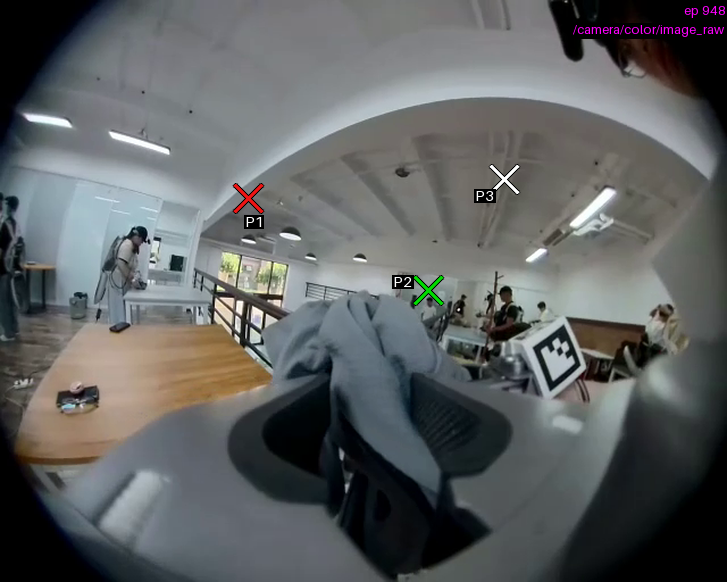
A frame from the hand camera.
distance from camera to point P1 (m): 1.93
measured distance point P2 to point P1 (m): 6.10
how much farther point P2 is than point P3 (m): 4.29
